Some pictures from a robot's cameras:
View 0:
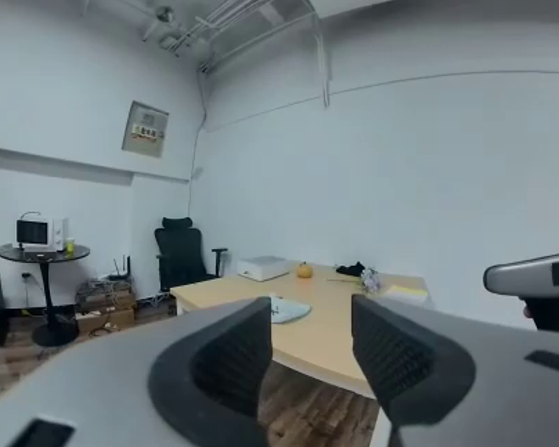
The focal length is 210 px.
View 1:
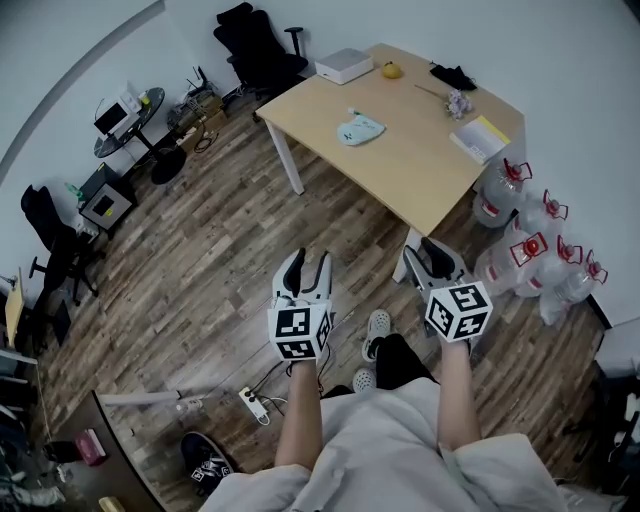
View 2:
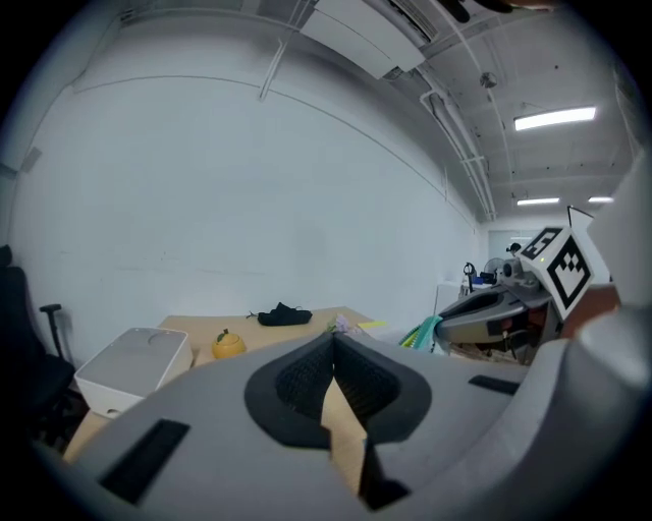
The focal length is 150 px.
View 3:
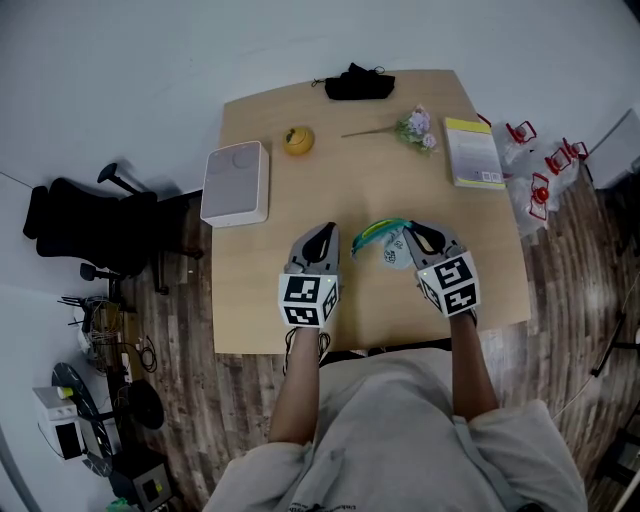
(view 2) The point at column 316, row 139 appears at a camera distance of 0.85m.
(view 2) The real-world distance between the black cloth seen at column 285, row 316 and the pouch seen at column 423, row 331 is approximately 0.66m.
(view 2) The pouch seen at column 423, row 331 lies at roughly 0.15m from the camera.
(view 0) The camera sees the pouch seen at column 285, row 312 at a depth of 0.69m.
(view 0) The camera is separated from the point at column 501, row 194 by 0.81m.
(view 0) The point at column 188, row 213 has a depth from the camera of 2.52m.
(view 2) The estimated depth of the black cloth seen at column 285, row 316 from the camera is 0.70m.
